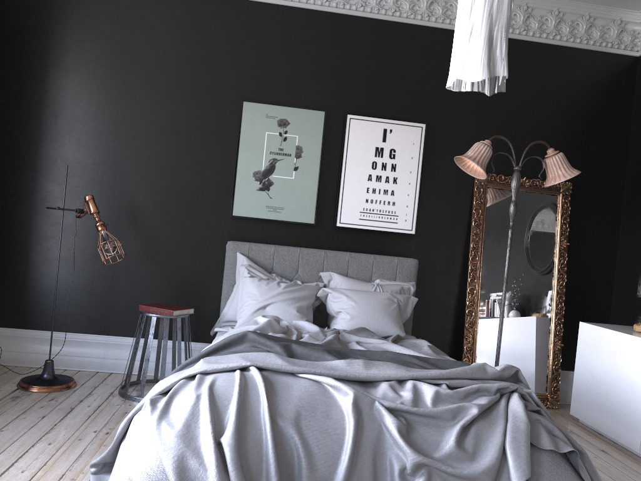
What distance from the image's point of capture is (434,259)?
538 cm

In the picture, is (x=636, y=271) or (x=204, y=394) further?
(x=636, y=271)

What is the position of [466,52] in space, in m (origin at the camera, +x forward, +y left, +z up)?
(1.58, -0.42, 0.57)

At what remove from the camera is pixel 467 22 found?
5.18ft

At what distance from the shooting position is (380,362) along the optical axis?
3.05 m

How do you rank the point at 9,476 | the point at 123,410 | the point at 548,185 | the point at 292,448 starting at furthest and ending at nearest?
the point at 548,185 → the point at 123,410 → the point at 9,476 → the point at 292,448

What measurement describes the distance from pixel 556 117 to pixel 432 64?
1353 millimetres

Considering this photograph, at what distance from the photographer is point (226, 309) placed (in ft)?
15.9

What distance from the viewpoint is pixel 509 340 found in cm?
531

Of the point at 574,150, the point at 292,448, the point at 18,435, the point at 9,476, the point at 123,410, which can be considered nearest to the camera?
the point at 292,448

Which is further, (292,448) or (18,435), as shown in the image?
(18,435)

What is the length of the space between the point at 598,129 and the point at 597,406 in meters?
2.71

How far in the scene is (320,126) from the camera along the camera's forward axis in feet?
17.0

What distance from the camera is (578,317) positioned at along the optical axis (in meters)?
5.56

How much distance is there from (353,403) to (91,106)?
384 centimetres

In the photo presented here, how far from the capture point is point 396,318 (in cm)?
461

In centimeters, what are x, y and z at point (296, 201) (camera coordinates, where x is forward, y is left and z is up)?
(517, 22, 46)

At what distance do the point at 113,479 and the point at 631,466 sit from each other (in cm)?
347

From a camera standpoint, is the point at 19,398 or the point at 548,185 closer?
the point at 19,398

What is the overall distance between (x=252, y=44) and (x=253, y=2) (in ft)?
1.26

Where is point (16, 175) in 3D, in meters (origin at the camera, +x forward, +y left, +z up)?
(4.94, 2.71, 0.68)

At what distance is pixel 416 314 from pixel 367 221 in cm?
103

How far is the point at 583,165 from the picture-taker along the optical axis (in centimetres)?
552
